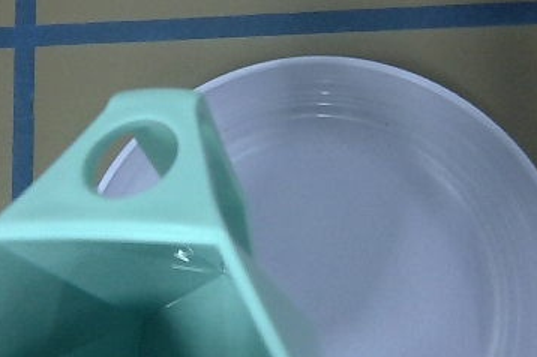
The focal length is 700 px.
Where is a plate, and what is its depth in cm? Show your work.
Location: (408, 227)
Edges: (307, 319), (530, 163)
Size in the image = sqrt((530 - 307)**2 + (319 - 163)**2) = 272 px
Physical size ~ 10.8 cm
Distance = focal length * physical size / size in the image = 700 * 10.8 / 272 = 27.8 cm
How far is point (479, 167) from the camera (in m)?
0.275
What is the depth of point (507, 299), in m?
0.275
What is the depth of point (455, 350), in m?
0.280
